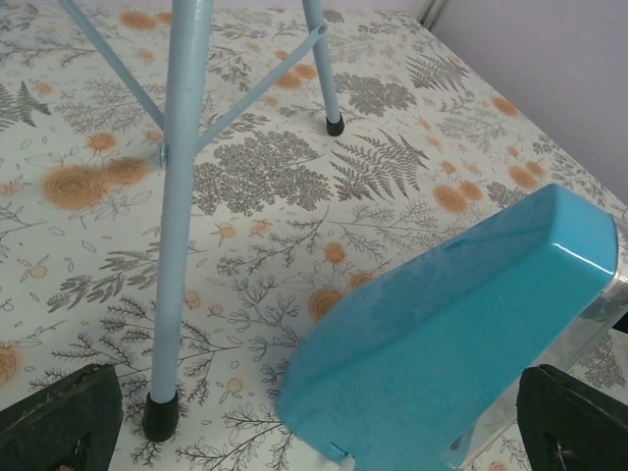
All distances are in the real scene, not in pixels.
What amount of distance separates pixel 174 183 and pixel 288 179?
0.22 meters

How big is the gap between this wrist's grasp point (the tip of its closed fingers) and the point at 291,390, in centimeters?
16.4

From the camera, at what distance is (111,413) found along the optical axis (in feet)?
0.30

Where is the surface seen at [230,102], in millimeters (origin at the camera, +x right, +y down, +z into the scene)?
(-89, -140, 447)

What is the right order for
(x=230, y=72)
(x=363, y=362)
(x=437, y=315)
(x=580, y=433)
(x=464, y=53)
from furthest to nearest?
(x=464, y=53), (x=230, y=72), (x=363, y=362), (x=437, y=315), (x=580, y=433)

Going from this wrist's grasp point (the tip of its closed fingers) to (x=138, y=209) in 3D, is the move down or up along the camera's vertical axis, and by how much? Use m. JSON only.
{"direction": "up", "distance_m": 0.054}

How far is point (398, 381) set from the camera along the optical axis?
19.4 cm

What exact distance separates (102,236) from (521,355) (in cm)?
27.7

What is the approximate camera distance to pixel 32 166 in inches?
12.69

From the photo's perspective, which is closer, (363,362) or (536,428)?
(536,428)

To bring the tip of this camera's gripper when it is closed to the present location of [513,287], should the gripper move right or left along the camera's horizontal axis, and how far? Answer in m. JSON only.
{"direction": "right", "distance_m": 0.069}

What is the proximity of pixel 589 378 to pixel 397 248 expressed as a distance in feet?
0.66

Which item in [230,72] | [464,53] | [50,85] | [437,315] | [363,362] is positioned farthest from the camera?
[464,53]

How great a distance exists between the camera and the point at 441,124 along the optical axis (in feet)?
1.85

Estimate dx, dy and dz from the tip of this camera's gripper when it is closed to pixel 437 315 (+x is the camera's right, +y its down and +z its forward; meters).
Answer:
(0.048, -0.002, 0.074)

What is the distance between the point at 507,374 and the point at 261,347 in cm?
17.0

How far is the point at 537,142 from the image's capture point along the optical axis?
2.037ft

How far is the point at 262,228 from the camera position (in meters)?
0.36

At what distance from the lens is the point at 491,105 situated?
0.65 meters

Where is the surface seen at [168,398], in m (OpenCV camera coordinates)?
(-0.079, 0.088, 0.228)

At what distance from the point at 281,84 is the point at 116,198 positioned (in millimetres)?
253

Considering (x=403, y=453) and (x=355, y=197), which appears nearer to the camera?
(x=403, y=453)

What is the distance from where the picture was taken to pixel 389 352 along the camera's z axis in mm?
188

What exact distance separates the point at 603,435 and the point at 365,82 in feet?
1.80

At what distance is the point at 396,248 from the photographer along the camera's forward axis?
39.5 cm

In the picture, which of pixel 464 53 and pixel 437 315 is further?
pixel 464 53

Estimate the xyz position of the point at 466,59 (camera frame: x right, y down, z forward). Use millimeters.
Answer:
(277, -320, 767)
